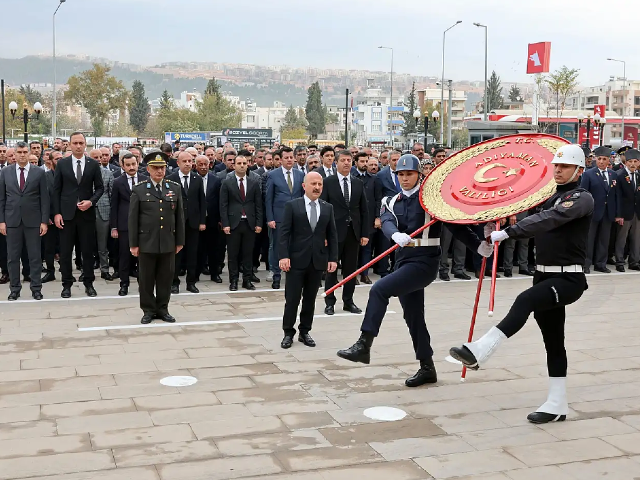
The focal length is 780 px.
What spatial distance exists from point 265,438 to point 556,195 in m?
2.80

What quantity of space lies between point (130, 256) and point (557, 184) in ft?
23.2

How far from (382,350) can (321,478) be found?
328cm

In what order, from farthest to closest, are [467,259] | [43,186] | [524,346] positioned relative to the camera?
[467,259] → [43,186] → [524,346]

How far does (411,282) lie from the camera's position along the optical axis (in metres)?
6.58

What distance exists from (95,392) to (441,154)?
990cm

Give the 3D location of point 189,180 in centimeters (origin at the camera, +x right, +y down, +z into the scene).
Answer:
(-192, -88, 1137)

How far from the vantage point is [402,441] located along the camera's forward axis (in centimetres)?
538

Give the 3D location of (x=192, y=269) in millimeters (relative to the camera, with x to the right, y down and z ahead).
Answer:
(-1867, 433, 11307)

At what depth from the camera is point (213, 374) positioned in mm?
6966

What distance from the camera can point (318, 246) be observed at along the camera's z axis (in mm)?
8267

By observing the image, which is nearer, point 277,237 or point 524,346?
point 524,346

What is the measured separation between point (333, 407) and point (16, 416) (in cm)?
241

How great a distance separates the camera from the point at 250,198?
11.4m

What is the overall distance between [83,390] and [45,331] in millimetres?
2392

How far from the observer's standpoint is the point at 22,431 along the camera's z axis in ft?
17.9

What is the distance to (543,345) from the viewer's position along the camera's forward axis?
8239 mm

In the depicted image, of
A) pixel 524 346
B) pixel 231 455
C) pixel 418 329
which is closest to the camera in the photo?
pixel 231 455

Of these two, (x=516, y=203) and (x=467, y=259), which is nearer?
(x=516, y=203)

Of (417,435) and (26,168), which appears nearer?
(417,435)

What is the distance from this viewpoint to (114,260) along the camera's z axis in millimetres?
12923

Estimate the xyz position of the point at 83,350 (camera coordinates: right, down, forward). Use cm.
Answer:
(-238, 112, 776)

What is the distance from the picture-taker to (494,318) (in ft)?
32.7
